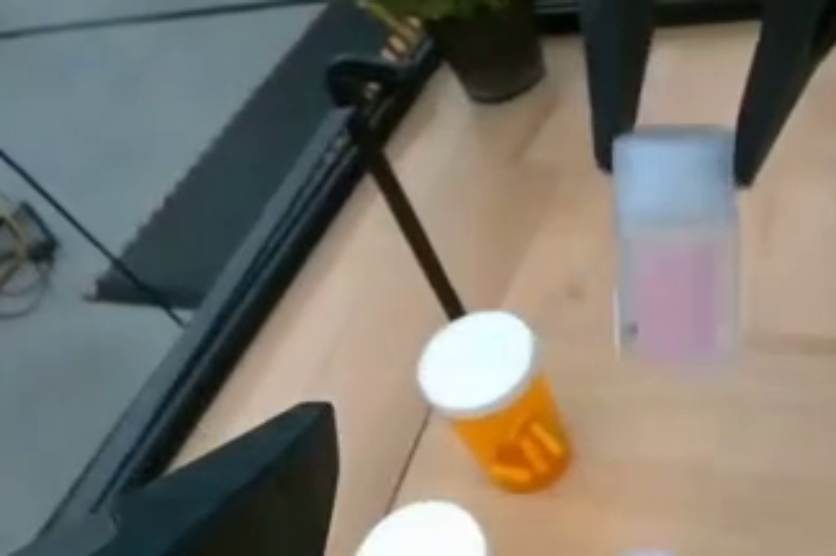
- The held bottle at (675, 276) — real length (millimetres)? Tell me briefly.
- Measured along its longest side, the held bottle at (675, 276) is about 60 mm.
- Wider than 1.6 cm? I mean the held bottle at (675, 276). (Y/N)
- Y
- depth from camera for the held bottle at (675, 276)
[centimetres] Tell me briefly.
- The held bottle at (675, 276) has a depth from the camera of 21.2 cm.
